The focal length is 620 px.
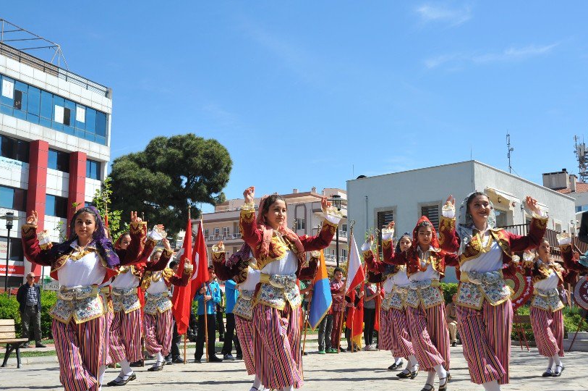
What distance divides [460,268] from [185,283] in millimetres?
5721

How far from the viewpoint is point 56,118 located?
40.5 m

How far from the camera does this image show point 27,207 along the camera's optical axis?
3869 cm

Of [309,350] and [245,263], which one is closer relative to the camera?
[245,263]

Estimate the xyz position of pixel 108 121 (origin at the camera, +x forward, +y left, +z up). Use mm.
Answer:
(44558, 13077, 5233)

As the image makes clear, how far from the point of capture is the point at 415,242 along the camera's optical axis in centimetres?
829

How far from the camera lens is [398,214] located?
110ft

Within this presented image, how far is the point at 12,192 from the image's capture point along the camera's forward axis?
38199 millimetres

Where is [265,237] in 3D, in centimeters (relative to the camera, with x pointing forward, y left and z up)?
(582, 26, -40)

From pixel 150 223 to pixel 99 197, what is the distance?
5.55 metres

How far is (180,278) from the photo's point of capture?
10.6 m

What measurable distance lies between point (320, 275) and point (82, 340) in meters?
3.06

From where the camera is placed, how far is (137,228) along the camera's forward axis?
6431mm

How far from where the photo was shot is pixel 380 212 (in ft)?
113

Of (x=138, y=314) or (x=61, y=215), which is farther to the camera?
(x=61, y=215)

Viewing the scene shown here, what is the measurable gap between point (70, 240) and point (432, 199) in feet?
90.6

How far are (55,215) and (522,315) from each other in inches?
1282

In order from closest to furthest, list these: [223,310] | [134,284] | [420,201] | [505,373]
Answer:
[505,373] → [134,284] → [223,310] → [420,201]

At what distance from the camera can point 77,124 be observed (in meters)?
41.9

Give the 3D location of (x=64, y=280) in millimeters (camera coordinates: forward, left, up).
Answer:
(6101, 2229, -826)

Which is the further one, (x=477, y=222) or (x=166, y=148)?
(x=166, y=148)

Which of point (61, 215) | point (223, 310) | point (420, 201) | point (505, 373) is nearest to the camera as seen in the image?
point (505, 373)

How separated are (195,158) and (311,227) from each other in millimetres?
25319
